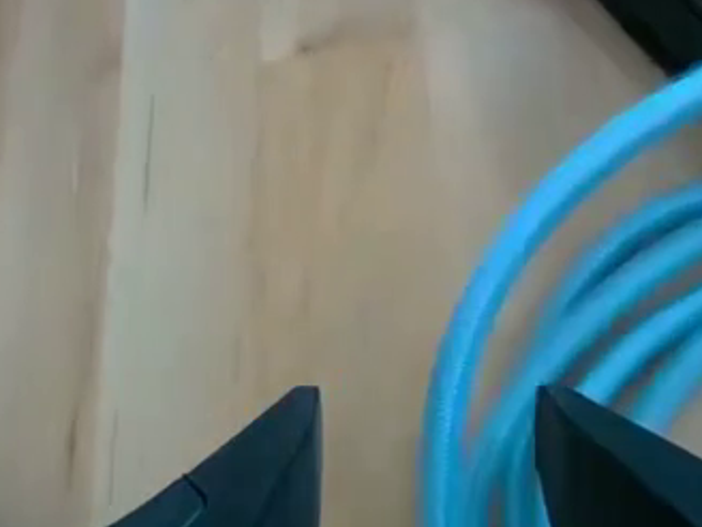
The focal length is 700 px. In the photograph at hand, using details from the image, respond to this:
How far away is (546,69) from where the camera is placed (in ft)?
0.497

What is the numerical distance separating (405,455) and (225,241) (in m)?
0.069

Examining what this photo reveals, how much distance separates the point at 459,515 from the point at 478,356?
30 mm

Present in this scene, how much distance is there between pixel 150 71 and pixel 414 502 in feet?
0.457

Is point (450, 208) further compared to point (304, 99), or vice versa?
point (304, 99)

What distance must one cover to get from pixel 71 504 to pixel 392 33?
0.137 m

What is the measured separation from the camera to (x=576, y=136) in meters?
0.144

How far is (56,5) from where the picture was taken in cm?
22.8

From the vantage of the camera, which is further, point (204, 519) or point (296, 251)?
point (296, 251)

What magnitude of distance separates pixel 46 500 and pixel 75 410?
0.073 ft

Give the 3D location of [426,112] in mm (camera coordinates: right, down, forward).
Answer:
(18, -34, 160)

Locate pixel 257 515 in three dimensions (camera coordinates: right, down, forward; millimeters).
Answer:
(-9, 24, 66)

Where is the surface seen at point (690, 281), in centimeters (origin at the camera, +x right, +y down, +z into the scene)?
(6.3, 0.3, 12.5)

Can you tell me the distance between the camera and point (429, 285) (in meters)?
0.146

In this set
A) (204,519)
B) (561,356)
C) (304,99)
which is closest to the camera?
(204,519)

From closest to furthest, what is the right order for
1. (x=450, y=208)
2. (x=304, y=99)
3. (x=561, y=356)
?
(x=561, y=356)
(x=450, y=208)
(x=304, y=99)

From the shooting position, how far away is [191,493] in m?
0.070

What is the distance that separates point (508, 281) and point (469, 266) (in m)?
0.012

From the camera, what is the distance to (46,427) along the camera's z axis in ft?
0.570

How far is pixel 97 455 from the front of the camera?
0.540 ft

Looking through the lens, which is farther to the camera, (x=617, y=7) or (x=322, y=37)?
(x=322, y=37)

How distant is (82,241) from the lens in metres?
0.190

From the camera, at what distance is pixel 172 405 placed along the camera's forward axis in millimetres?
161
